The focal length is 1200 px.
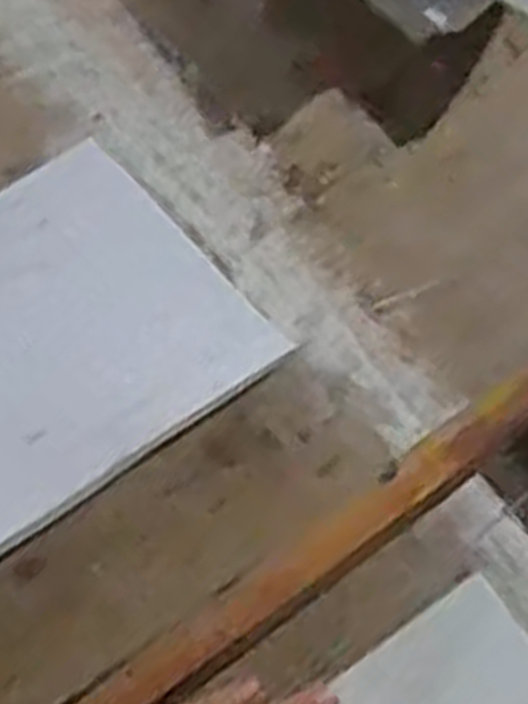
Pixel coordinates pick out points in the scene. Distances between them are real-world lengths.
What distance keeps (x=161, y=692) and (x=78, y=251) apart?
0.287 metres

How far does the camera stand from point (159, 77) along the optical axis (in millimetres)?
838

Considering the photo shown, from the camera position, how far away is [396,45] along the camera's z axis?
2.783ft

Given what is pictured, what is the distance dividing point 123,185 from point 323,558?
0.283 m

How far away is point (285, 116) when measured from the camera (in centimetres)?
83.2

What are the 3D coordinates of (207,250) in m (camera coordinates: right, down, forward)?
(-0.037, -0.067, 0.782)

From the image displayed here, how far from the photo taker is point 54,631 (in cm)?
69.1

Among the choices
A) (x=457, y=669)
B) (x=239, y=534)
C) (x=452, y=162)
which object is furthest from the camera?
(x=452, y=162)

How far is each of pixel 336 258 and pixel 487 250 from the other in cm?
10.2

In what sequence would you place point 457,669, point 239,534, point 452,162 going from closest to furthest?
point 457,669 < point 239,534 < point 452,162

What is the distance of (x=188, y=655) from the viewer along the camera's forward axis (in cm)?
62.5

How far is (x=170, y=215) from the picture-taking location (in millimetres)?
789

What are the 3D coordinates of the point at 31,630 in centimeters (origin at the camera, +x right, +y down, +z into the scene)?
(-13.0, 15.4, 68.9)

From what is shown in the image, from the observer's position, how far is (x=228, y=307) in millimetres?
765

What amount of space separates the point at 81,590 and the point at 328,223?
282 mm

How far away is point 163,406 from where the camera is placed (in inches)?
28.69

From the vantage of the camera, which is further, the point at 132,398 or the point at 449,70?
the point at 449,70

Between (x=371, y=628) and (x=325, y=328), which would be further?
(x=325, y=328)

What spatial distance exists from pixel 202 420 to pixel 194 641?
146 mm

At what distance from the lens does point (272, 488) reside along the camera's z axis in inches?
28.65

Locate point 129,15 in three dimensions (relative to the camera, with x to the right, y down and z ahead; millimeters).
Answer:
(-98, -246, 858)

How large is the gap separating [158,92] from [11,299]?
0.610 feet
